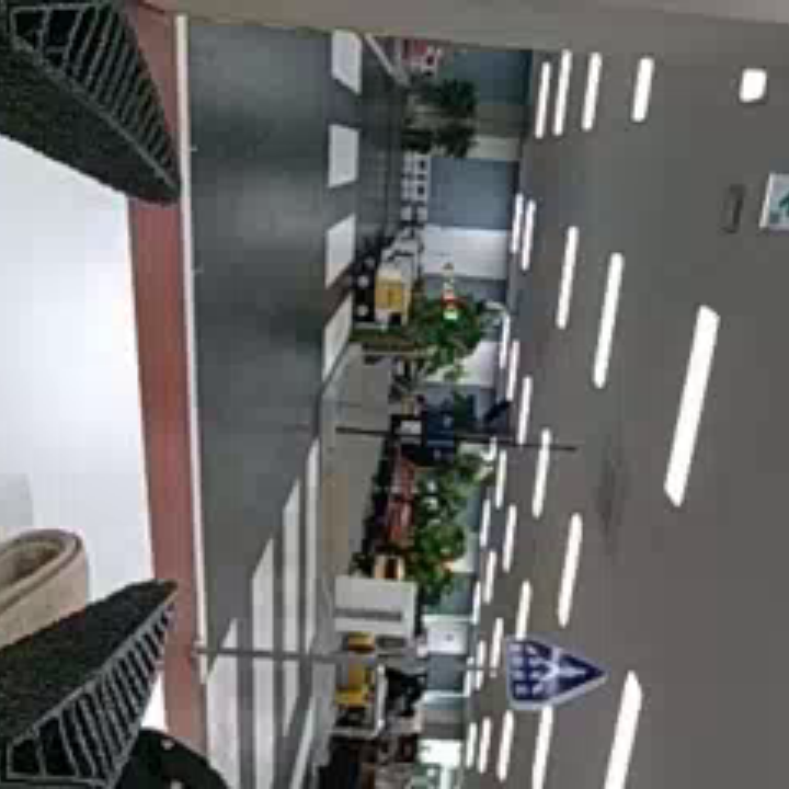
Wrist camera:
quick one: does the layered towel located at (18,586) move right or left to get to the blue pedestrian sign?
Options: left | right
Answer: right
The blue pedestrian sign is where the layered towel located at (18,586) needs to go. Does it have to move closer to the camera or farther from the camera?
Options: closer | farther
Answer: farther
